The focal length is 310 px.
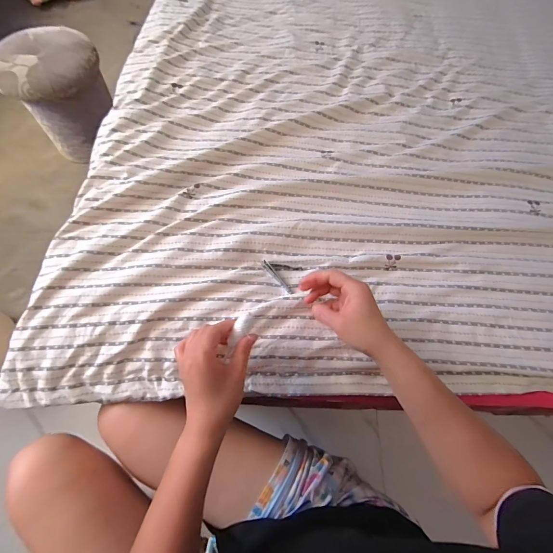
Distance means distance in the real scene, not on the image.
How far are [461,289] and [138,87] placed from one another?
717 millimetres

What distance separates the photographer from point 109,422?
454 millimetres

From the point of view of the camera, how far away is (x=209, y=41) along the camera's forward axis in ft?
2.411

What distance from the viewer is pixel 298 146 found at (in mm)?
598

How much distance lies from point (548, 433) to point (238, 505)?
3.197 ft

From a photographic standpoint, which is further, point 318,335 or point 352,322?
point 318,335

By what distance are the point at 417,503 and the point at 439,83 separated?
1.044 metres

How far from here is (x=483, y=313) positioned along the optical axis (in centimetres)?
47.7

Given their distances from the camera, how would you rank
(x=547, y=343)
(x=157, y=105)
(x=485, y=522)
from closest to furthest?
1. (x=485, y=522)
2. (x=547, y=343)
3. (x=157, y=105)

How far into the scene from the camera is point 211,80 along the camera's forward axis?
2.199 ft

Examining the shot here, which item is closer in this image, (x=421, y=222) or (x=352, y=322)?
(x=352, y=322)

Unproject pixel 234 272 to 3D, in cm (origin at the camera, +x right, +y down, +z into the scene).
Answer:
(-6.4, -0.5, 47.1)

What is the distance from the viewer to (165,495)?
0.317m

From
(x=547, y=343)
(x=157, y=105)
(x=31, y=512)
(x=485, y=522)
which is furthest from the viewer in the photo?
(x=157, y=105)

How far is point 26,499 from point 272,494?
313 mm

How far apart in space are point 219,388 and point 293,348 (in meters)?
0.136

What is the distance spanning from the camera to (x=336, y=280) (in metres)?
0.392

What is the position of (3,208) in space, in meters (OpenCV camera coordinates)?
(-1.021, -0.253, 1.166)

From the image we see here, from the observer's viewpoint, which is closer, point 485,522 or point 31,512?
point 485,522

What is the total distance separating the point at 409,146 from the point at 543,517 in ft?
1.895

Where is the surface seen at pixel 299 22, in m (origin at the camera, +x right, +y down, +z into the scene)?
(0.057, -0.635, 0.782)

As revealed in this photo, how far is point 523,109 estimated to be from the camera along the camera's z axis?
673mm

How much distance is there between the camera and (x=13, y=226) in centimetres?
115.7
